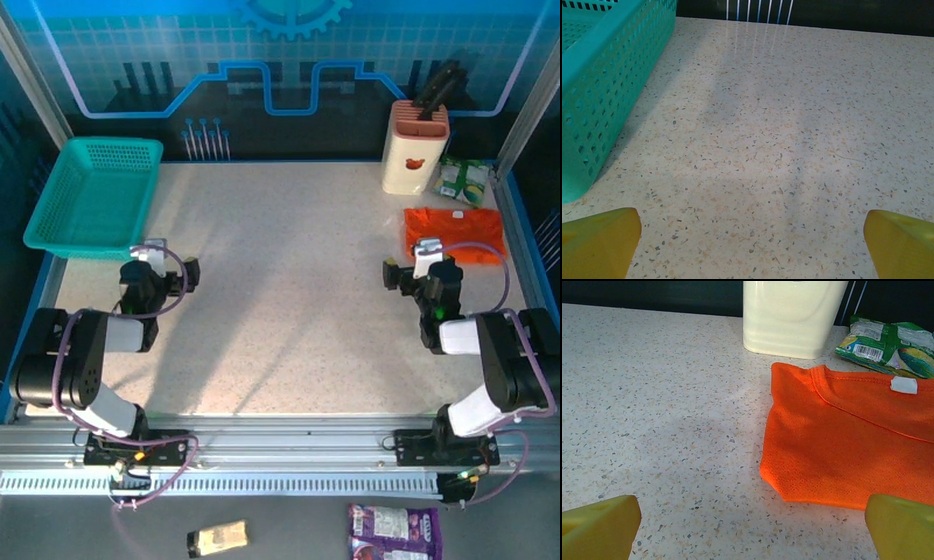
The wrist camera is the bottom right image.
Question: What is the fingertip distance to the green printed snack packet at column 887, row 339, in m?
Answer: 0.333 meters in a straight line.

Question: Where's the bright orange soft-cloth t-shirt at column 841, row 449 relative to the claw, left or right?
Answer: Going by the photo, right.

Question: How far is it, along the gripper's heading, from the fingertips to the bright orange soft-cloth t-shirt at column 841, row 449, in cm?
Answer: About 8.5 centimeters along the axis.

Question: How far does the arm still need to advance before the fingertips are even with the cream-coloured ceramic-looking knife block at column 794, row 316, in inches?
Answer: 9.0 inches.

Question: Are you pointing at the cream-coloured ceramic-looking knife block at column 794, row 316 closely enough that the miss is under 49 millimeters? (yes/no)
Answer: No

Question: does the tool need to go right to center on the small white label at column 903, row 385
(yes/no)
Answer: Yes

